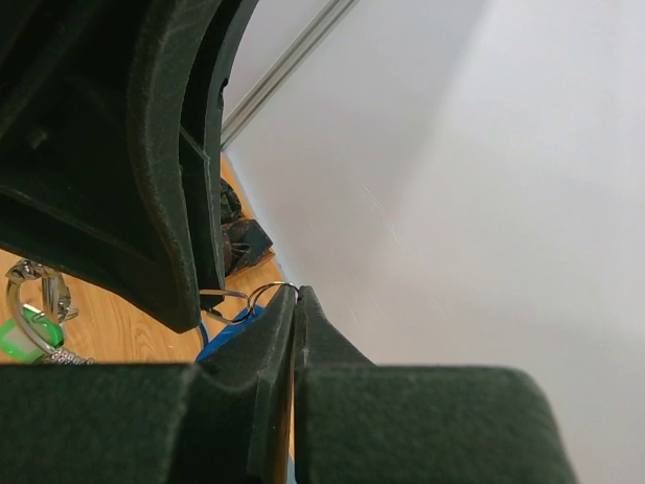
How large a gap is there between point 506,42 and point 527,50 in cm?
3.6

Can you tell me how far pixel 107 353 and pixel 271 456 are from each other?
48.9 cm

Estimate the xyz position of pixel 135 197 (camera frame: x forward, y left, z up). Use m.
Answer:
(0.107, 0.050, 0.012)

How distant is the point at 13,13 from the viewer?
6.3 cm

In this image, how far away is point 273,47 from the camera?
2.686 ft

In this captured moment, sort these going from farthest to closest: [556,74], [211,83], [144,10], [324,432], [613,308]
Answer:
[556,74]
[613,308]
[211,83]
[144,10]
[324,432]

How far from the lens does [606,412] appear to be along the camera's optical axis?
0.550m

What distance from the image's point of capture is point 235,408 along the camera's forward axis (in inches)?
1.77

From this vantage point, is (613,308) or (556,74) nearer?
(613,308)

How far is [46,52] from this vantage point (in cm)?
7.1

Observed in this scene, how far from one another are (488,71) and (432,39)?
120mm

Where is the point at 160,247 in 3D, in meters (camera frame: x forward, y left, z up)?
(0.120, 0.048, -0.002)

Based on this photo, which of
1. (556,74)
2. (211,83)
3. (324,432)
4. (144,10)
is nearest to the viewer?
(324,432)

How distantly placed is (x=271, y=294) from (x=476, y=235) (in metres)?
0.372

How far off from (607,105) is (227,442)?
68.8 centimetres

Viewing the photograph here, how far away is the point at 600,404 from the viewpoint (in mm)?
553

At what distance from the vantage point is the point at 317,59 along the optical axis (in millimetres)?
823

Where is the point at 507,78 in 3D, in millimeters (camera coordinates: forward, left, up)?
(632, -287, 253)

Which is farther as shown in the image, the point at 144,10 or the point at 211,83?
the point at 211,83

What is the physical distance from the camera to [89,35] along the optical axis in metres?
0.071

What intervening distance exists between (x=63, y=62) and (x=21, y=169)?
1.54 inches

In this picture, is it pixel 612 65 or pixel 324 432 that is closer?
pixel 324 432

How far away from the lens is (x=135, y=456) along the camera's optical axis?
2.9cm
